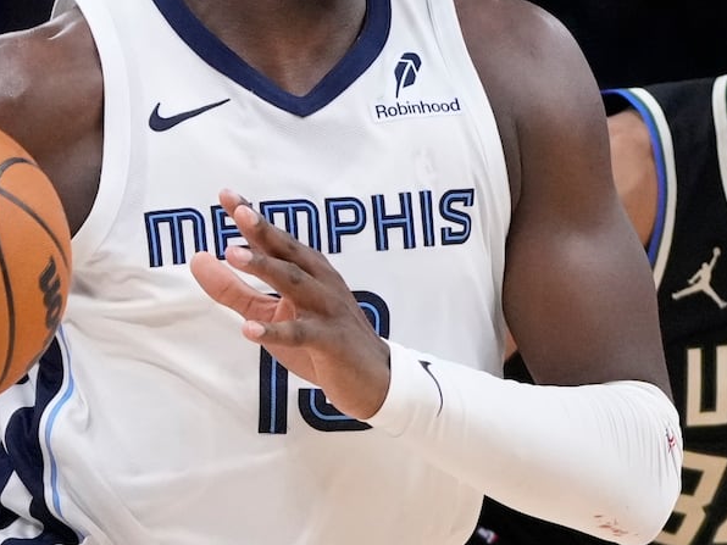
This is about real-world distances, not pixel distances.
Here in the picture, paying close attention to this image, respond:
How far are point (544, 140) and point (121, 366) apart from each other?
70 cm

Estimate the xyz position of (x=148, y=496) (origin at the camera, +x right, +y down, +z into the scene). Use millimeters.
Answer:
(-295, 308, 3662)

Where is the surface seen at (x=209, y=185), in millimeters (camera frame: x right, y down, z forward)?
(-213, -120, 3689)

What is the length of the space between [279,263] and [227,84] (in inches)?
22.8

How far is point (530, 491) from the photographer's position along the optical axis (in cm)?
357

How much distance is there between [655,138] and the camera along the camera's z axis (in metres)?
4.89

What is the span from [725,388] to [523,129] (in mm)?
1148

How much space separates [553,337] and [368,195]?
337 millimetres

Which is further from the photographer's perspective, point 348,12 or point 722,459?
point 722,459

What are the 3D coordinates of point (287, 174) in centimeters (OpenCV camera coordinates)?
(-11, -14, 373)

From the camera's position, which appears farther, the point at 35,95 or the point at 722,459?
the point at 722,459

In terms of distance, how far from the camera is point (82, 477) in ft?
12.1

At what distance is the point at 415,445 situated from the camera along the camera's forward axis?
11.5ft

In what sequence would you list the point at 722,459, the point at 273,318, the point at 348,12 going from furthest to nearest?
1. the point at 722,459
2. the point at 348,12
3. the point at 273,318

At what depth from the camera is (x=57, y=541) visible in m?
3.72

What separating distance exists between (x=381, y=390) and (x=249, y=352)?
13.2 inches

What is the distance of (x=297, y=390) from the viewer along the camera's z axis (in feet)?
12.1

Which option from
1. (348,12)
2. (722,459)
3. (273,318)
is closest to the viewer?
(273,318)

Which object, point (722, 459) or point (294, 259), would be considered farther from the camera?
point (722, 459)

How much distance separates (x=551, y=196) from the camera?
3.87m

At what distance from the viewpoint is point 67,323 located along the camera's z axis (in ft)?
12.3

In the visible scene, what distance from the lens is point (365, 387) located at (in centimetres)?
337

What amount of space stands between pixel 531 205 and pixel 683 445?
3.39 ft
